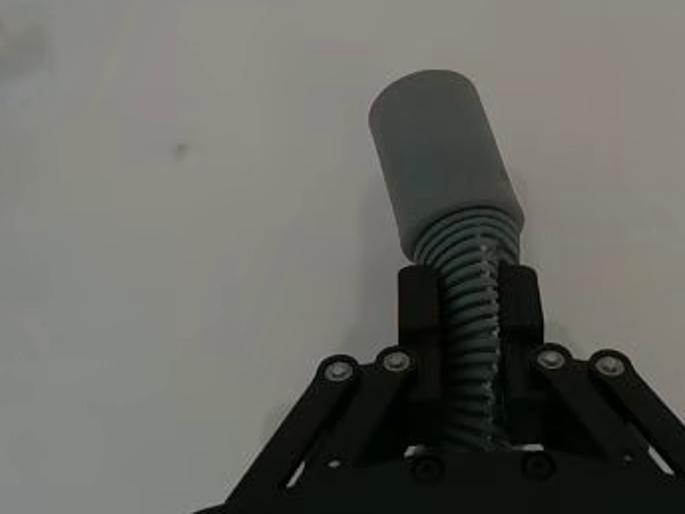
Question: Report the depth value at pixel (202, 309).
1) 22.9 centimetres 2) 47.9 centimetres 3) 33.1 centimetres
Answer: 1)

Question: how far away is pixel (640, 194) from the camera in this shot
1) 43.5 centimetres 2) 22.2 centimetres 3) 85.2 centimetres 4) 11.3 centimetres
Answer: 2)

Question: Is the gap between the camera and pixel (64, 40) smaller than 60 centimetres?
1) No 2) Yes
Answer: 2)

